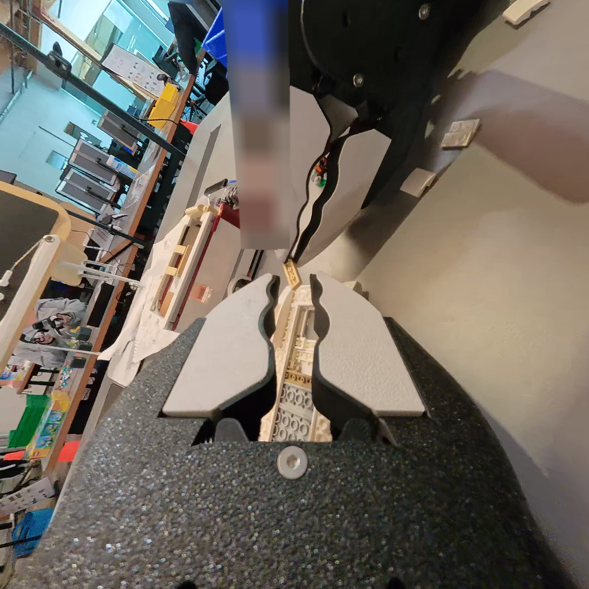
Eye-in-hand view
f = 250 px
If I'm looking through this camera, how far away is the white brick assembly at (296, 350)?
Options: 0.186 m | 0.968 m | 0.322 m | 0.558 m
0.186 m
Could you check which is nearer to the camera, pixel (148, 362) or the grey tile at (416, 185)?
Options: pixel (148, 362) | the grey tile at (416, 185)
the grey tile at (416, 185)
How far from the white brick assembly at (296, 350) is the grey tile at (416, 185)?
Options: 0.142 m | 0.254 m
0.142 m
